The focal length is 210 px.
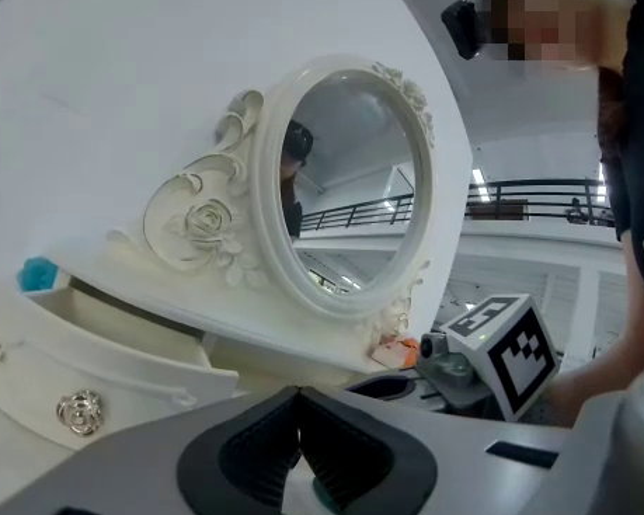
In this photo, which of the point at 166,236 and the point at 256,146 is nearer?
the point at 166,236

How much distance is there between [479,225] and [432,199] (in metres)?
2.78

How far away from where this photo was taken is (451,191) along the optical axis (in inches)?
31.50

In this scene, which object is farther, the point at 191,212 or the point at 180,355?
the point at 191,212

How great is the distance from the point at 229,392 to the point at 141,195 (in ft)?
1.01

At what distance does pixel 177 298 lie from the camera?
0.821 feet

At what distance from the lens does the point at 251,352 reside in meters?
0.32

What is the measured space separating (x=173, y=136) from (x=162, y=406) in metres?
0.37

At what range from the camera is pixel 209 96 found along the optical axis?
0.988 feet

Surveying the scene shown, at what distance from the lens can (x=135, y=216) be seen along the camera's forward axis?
0.24 metres

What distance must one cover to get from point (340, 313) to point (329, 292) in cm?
5.5

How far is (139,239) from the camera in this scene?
219 mm

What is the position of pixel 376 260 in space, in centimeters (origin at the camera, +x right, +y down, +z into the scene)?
(14.7, 0.6, 56.9)

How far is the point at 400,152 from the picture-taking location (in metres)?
0.62

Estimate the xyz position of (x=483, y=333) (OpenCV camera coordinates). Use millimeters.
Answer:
(109, 47, 121)

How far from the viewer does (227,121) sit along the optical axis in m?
0.28

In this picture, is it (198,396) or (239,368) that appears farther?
(239,368)
